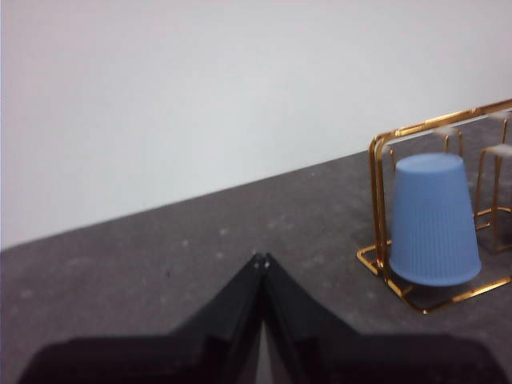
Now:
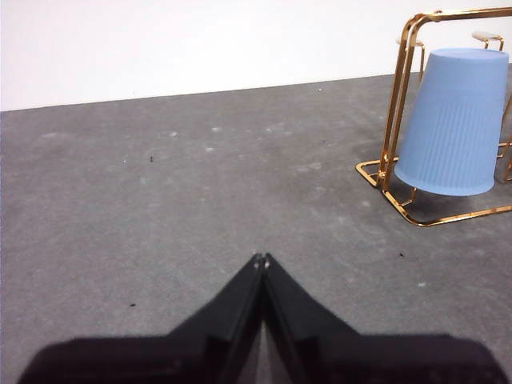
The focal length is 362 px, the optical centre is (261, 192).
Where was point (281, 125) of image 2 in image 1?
[282, 218]
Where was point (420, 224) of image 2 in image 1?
[424, 311]
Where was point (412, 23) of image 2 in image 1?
[377, 141]
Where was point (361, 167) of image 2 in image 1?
[361, 255]
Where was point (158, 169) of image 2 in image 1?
[175, 284]
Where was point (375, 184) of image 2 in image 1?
[376, 272]
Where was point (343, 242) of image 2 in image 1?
hidden
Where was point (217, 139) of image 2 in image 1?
[225, 243]
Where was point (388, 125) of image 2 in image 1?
[375, 221]
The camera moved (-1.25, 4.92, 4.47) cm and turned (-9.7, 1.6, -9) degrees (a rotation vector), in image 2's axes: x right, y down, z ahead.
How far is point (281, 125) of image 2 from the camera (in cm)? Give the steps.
Match in image 1: (282, 218)
Lens distortion: small
Corrected for the turn = (282, 218) rotated by (9.7, -1.6, 9) degrees = (272, 159)
Disparity in y = 159 − 125 = 34 px
Pixels from centre = 159 − 192 = -33 px
Depth = (focal length × move down − pixels from centre × move ahead) / disparity = (362 × 4.92 − (-33) × 4.47) / 34 = (1781.04 − (-147.51)) / 34 = 1928.55 / 34 = 56.7 cm
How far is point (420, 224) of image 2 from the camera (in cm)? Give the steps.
Match in image 1: (424, 311)
Lens distortion: small
Corrected for the turn = (424, 311) rotated by (9.7, -1.6, 9) degrees = (390, 267)
Disparity in y = 267 − 224 = 43 px
Pixels from centre = 267 − 192 = 75 px
Depth = (focal length × move down − pixels from centre × move ahead) / disparity = (362 × 4.92 − 75 × 4.47) / 43 = (1781.04 − 335.25) / 43 = 1445.79 / 43 = 33.6 cm
